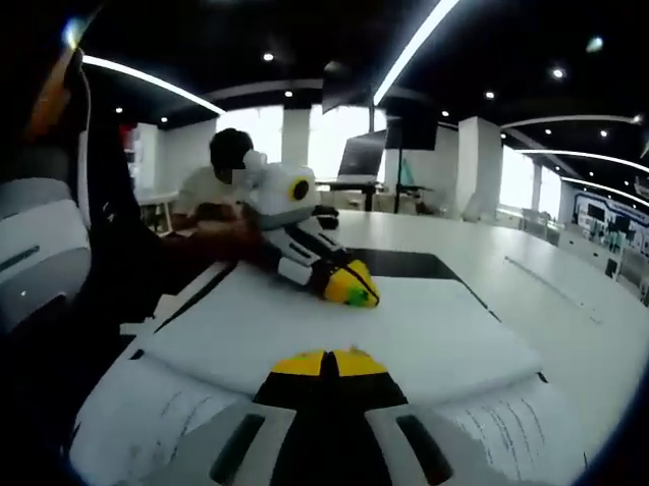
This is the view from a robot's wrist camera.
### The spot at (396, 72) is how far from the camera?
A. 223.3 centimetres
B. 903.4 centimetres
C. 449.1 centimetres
A

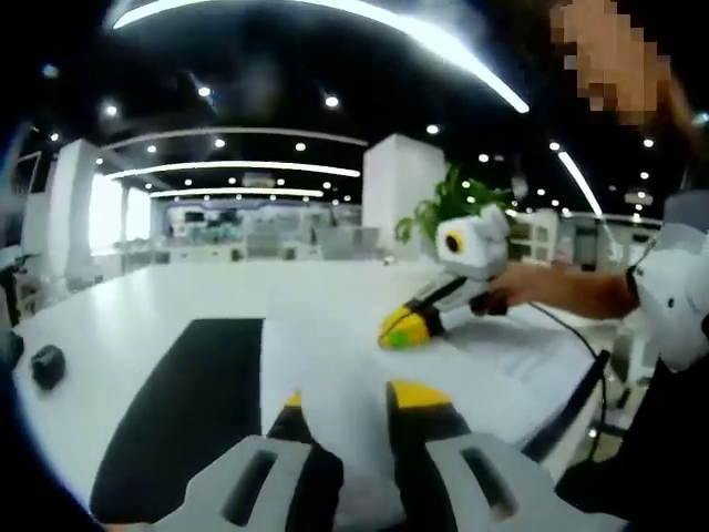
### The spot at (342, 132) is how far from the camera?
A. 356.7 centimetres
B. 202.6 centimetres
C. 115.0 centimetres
A

